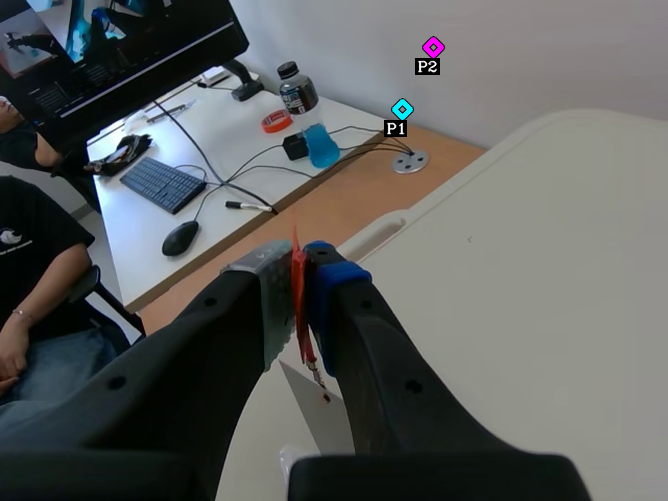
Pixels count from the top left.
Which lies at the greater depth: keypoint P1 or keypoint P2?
Looks like keypoint P1.
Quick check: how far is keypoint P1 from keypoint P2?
roughly 21 cm
